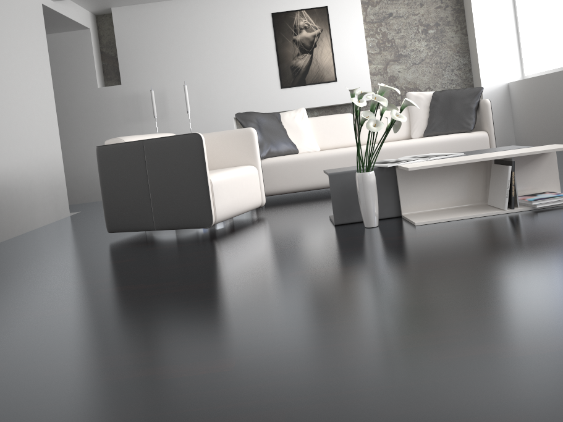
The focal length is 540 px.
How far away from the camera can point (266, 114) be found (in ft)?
16.4

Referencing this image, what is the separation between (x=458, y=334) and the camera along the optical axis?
1.48 metres

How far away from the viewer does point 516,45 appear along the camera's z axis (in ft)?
22.6

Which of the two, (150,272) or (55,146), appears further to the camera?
(55,146)

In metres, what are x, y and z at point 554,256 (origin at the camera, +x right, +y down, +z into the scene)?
(1.02, 0.17, 2.06)

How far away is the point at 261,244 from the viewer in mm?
2997

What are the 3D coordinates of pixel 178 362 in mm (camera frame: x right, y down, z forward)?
(-279, 410, 1556)

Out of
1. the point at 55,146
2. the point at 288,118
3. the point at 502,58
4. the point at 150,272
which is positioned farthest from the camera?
the point at 502,58

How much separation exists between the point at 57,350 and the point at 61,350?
1 cm

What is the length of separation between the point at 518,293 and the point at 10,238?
418 centimetres

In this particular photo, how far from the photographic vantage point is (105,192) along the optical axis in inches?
149

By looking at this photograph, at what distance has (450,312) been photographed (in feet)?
5.38

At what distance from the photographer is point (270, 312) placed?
1.86 metres

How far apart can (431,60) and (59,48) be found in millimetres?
4974

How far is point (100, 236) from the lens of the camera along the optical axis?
13.5 ft

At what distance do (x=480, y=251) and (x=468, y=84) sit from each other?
5617mm

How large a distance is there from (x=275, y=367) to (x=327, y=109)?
20.3ft

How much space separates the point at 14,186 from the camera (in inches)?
188

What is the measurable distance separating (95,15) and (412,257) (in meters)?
6.43

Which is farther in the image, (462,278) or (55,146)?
(55,146)

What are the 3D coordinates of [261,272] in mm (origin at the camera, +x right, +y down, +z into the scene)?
(-85, 263, 2402)

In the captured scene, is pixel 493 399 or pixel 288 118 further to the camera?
pixel 288 118

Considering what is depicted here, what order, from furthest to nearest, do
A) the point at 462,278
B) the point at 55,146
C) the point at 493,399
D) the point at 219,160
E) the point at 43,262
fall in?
the point at 55,146 > the point at 219,160 > the point at 43,262 > the point at 462,278 > the point at 493,399
